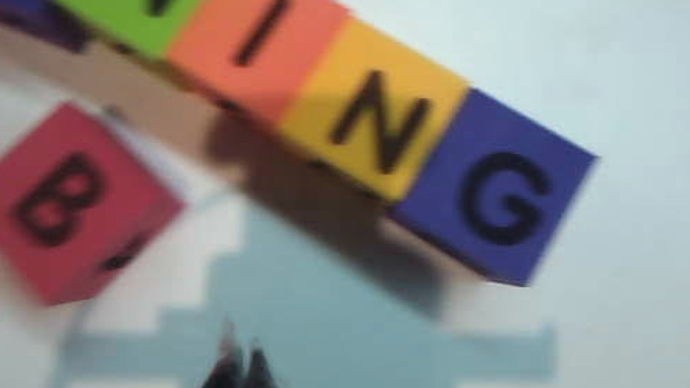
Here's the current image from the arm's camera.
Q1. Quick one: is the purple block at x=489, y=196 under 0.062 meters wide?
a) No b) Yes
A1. b) Yes

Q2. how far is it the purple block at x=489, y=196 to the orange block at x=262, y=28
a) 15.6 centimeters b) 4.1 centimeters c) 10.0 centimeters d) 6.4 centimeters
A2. c) 10.0 centimeters

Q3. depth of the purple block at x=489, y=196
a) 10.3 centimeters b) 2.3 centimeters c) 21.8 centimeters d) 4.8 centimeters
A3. c) 21.8 centimeters

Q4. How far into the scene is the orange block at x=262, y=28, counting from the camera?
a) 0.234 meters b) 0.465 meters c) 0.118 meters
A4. a) 0.234 meters

